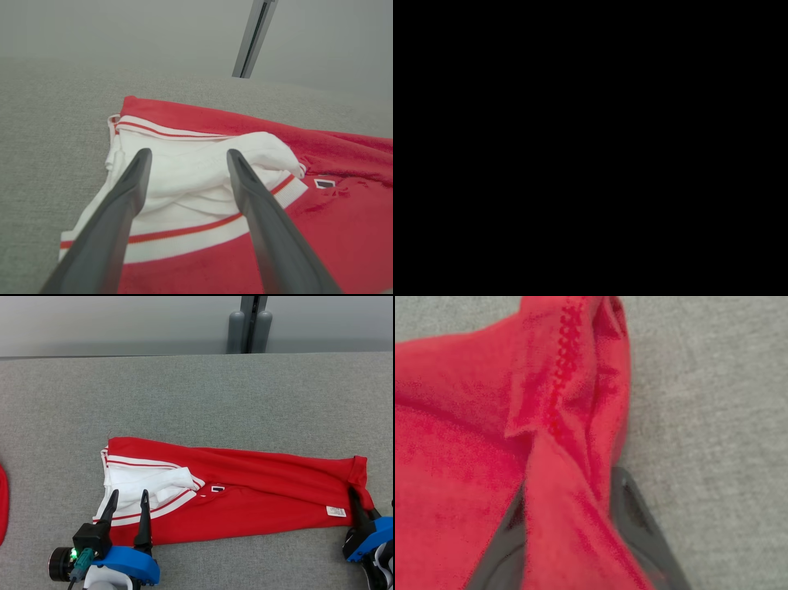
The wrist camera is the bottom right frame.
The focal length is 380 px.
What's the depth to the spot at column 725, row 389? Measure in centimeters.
Approx. 10.5 cm
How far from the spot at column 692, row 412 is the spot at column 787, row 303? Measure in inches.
Approx. 2.1 in
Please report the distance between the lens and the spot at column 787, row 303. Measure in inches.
Approx. 4.7 in
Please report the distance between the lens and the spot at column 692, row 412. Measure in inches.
Approx. 4.0 in
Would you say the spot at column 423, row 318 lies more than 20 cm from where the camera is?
No
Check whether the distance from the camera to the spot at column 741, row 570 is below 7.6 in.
Yes
